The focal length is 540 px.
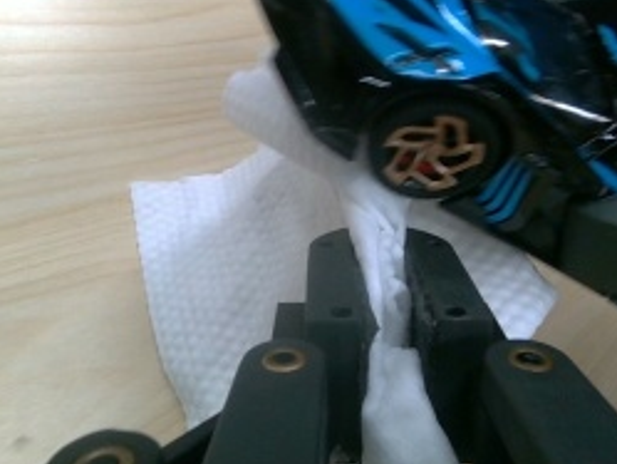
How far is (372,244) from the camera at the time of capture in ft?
0.30

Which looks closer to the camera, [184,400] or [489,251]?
[489,251]

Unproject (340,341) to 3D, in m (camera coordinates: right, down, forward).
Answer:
(0.004, 0.015, 0.072)

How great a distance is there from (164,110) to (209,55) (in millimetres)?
41

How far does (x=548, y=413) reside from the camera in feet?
0.18

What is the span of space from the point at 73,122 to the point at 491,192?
141mm

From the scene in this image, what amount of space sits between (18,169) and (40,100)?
0.03 meters

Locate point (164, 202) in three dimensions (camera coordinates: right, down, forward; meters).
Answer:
(-0.047, -0.010, 0.177)

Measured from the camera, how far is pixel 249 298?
141mm

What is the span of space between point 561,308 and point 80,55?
8.72 inches

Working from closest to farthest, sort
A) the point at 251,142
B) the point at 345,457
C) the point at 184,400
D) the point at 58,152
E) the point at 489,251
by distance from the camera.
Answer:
the point at 345,457, the point at 489,251, the point at 184,400, the point at 58,152, the point at 251,142

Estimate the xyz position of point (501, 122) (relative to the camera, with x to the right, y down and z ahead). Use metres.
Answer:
(0.032, -0.018, 0.087)

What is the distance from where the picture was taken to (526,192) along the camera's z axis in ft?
0.32

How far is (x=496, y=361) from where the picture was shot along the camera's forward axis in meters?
0.07

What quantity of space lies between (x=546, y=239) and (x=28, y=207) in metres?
0.14

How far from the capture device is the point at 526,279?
9.6 cm

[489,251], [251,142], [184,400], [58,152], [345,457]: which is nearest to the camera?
[345,457]

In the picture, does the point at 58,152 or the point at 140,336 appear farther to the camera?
the point at 58,152

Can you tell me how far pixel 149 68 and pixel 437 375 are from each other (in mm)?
176

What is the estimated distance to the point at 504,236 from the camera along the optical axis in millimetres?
95

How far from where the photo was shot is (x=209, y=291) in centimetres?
15.1

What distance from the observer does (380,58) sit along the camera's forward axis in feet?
0.27

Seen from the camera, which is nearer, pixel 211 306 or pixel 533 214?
pixel 533 214
